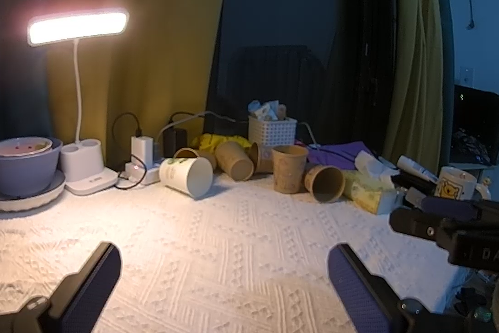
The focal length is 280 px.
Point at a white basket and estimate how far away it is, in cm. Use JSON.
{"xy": [263, 132], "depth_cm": 66.0}
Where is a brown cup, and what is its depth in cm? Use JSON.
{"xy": [288, 159], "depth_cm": 50.4}
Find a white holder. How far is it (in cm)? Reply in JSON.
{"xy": [87, 175], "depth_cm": 49.3}
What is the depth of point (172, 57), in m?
0.611
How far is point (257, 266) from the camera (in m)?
0.318
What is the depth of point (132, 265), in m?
0.296
